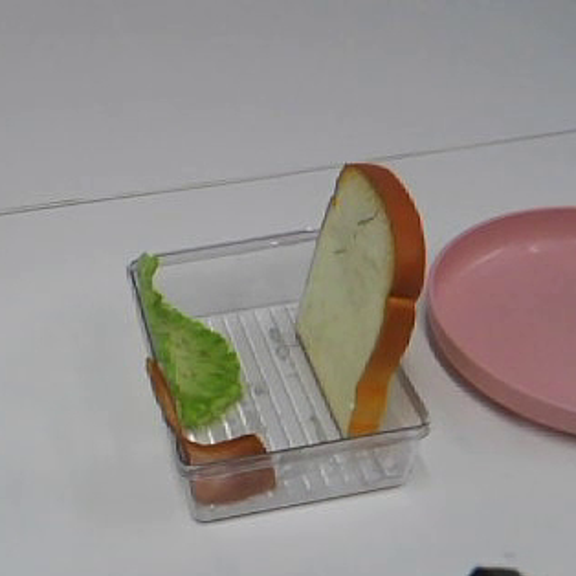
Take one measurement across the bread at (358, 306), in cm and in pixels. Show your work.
True size ≈ 13.8 cm
Edges: (330, 410), (394, 177)
Size in pixels = sqrt((394 - 330)^2 + (410 - 177)^2) = 242 px
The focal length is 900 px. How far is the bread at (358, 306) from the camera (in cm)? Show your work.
Depth = focal length * true size / size in pixels = 900 * 13.8 / 242 = 51.3 cm
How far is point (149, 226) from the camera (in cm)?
69.8
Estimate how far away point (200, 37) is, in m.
0.952
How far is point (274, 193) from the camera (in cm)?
72.5
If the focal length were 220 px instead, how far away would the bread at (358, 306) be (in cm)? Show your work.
Depth = focal length * true size / size in pixels = 220 * 13.8 / 242 = 12.5 cm
